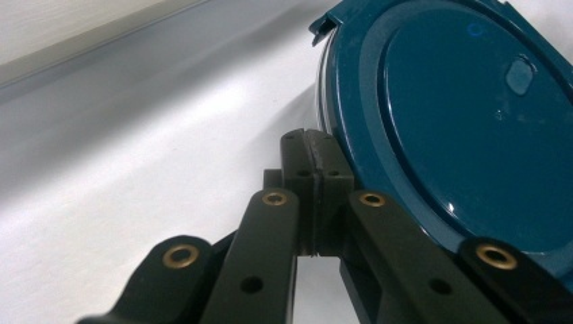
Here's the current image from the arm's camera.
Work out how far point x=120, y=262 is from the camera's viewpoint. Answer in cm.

approx. 12.1 cm

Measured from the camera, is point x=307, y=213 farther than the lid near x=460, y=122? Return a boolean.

false

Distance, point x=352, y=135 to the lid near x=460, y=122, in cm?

approx. 4.1 cm

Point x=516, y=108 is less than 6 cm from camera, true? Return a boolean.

false

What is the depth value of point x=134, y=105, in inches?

approx. 5.6 in

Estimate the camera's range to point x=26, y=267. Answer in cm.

approx. 11.1 cm

